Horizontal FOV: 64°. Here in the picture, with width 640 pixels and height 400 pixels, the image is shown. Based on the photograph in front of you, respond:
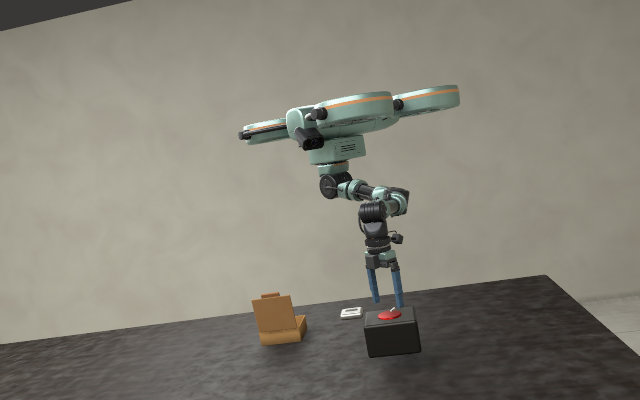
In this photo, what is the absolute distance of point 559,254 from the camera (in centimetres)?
360.3

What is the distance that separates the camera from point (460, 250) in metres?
3.69

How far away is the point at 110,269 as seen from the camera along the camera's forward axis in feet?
13.40

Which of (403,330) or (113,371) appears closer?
(403,330)

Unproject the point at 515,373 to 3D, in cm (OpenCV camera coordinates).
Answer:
(46.7, 41.5, 122.6)

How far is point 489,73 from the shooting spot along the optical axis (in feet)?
11.57

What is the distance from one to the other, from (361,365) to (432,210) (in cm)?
240.2

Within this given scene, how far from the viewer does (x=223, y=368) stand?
1.57 m

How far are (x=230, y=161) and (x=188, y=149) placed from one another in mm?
339

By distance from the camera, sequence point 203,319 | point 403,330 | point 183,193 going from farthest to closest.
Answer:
point 183,193, point 203,319, point 403,330

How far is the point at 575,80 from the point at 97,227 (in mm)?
3681

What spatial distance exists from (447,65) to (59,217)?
125.91 inches

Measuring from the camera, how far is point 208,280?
398.3 cm

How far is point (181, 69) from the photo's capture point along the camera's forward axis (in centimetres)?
381.7

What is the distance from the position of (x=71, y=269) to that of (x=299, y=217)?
1.92m

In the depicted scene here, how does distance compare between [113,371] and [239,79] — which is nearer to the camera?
[113,371]

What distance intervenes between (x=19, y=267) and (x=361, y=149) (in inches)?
141.11

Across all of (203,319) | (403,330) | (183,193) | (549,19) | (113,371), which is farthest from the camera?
(183,193)

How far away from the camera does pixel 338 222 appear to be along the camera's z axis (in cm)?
379.1

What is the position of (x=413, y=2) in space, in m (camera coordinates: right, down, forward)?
(0.645, -1.363, 3.539)

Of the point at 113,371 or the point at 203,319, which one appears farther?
the point at 203,319

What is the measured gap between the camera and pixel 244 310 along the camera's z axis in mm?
3972

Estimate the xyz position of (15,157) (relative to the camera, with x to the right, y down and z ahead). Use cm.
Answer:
(-242.6, -33.9, 408.5)
